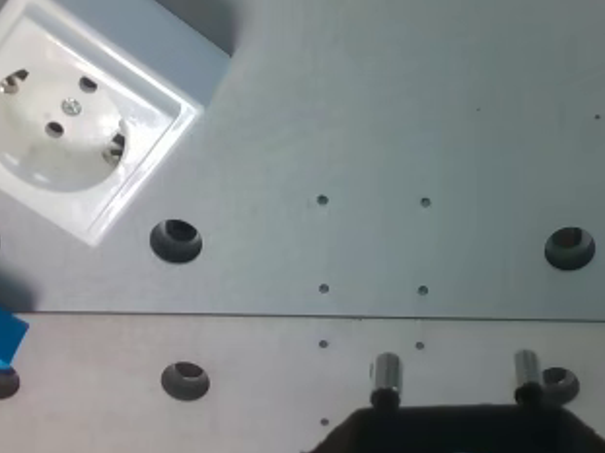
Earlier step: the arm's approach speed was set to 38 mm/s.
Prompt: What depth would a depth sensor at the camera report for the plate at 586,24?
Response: Estimated at 375 mm.

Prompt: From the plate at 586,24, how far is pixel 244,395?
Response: Around 184 mm.

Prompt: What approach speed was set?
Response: 38 mm/s

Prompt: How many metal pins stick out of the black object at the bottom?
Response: There are two metal pins.

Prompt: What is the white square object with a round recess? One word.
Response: socket

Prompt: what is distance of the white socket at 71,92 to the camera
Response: Estimated at 366 mm.

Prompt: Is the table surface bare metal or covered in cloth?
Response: bare metal

